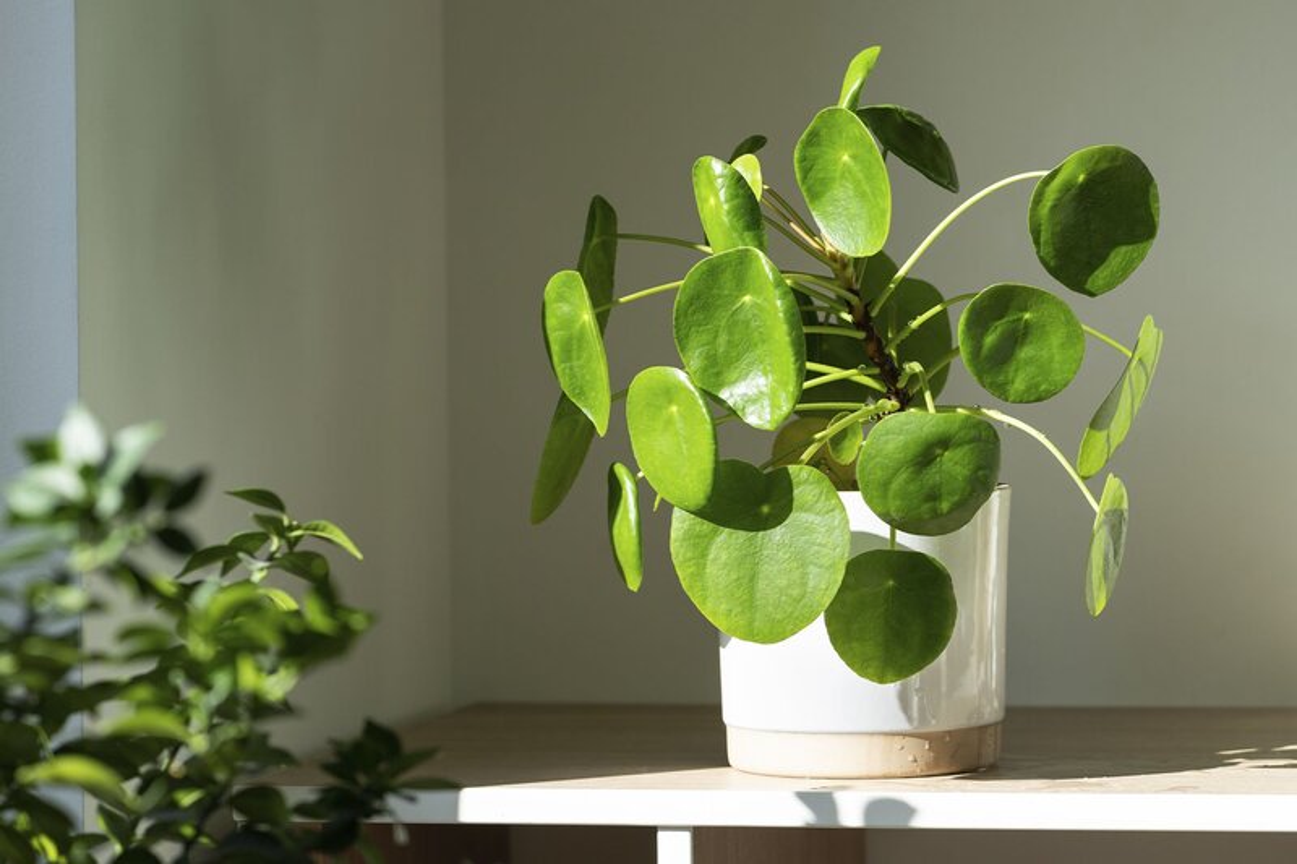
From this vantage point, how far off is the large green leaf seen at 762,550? 40.8 inches
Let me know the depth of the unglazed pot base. 43.4 inches
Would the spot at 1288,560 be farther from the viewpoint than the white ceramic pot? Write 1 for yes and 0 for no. 1
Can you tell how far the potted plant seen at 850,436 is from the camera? 43.2 inches
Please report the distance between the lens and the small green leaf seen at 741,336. 39.8 inches
